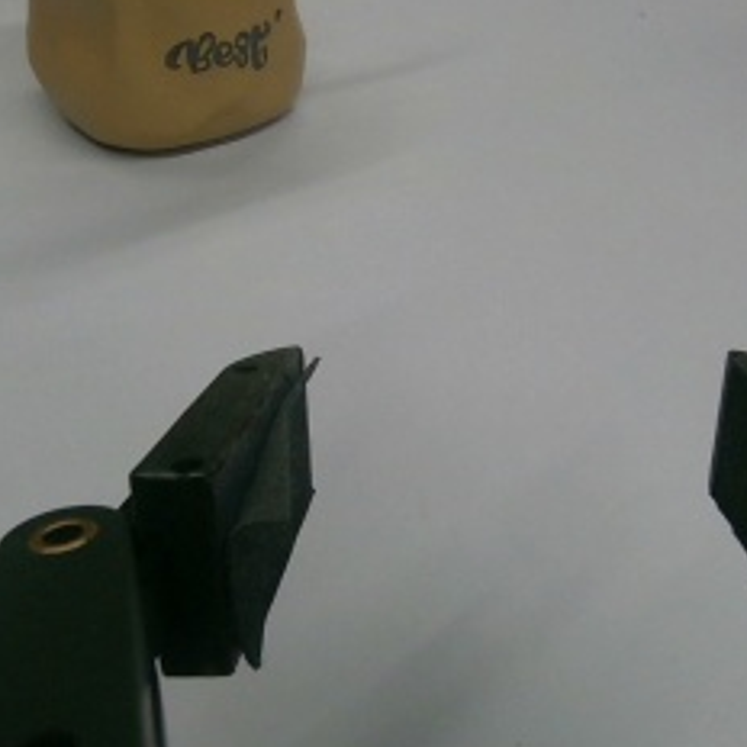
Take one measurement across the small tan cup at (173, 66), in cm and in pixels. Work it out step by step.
True span ≈ 8.0 cm
Opposite edges: (33, 66), (301, 66)
Apparent span = 301 - 33 = 268 px
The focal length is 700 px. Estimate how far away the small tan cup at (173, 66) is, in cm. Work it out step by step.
Distance from the camera = focal length × true span / apparent span = 700 × 8.0 / 268 = 20.9 cm
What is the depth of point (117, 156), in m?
0.218
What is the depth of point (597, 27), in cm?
35.1
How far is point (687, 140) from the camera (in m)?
0.293
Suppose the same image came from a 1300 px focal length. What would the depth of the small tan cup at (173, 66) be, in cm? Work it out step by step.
Distance from the camera = focal length × true span / apparent span = 1300 × 8.0 / 268 = 38.8 cm
